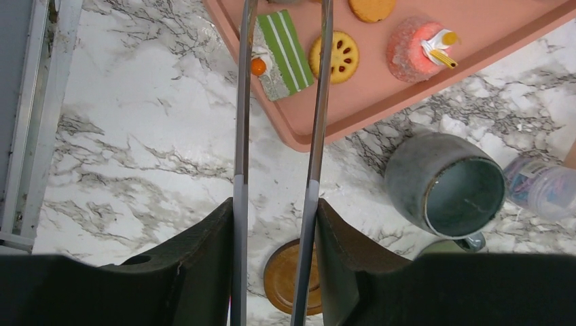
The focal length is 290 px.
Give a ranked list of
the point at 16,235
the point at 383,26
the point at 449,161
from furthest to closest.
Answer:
the point at 16,235
the point at 383,26
the point at 449,161

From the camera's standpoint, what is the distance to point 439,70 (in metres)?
0.260

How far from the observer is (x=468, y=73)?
27.1cm

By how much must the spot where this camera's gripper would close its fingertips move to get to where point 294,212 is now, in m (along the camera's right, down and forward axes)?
(0.011, 0.034, 0.188)

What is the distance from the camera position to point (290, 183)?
325mm

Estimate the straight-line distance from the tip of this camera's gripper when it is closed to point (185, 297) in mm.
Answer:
85

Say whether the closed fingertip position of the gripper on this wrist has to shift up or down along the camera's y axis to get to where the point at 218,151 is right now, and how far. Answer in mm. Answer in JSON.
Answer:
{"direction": "up", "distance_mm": 34}

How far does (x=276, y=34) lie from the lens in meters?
0.228

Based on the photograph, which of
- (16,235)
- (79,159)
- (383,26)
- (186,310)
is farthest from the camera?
(16,235)

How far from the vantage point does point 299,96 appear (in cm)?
27.7

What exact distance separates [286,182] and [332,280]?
0.239 metres

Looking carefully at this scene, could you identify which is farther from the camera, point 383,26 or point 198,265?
point 383,26

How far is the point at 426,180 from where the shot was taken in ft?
0.819

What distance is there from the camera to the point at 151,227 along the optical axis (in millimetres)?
323

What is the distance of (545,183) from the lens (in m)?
0.303

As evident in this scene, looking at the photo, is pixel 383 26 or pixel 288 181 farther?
pixel 288 181

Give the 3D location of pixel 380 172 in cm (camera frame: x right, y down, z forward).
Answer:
(10.1, 0.7, 33.4)

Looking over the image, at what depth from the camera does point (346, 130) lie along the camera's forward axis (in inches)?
10.74

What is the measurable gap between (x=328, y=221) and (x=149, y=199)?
0.859 feet

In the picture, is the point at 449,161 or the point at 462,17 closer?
the point at 449,161

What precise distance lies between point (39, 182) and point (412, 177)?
36.9 centimetres

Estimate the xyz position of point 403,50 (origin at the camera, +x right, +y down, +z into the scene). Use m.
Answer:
(0.098, -0.101, 0.254)

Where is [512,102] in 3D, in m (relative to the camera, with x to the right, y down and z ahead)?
(0.248, -0.071, 0.326)

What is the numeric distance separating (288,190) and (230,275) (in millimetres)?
211

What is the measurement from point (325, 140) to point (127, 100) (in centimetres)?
19.2

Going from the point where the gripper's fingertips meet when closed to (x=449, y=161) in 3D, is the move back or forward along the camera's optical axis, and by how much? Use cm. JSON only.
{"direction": "forward", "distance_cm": 9.6}

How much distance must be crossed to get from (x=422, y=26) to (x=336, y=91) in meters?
0.089
